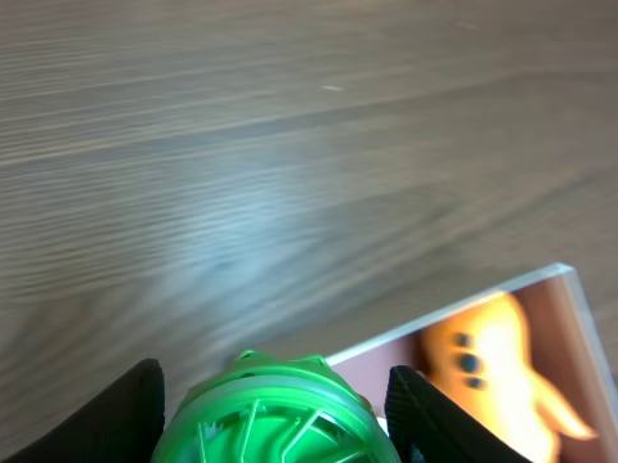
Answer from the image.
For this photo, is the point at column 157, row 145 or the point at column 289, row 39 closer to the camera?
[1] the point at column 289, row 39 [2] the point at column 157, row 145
2

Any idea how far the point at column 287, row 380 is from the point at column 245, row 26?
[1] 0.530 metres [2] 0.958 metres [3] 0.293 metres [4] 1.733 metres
3

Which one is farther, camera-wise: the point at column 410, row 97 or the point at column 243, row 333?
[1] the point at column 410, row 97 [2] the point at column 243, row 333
1

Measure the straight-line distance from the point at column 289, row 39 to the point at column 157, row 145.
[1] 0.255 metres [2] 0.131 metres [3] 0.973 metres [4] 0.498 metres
2

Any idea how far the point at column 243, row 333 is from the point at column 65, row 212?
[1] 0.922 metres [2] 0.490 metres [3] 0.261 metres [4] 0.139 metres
4

